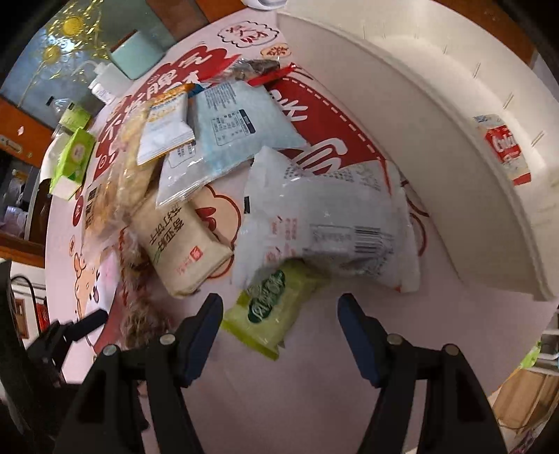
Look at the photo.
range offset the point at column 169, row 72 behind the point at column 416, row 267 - 0.171 m
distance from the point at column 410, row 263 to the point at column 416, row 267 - 0.005 m
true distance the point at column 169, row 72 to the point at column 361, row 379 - 0.535 m
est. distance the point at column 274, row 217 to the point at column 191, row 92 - 0.190 m
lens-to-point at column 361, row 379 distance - 0.116 m
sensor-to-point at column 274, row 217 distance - 0.101 m
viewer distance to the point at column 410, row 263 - 0.111 m
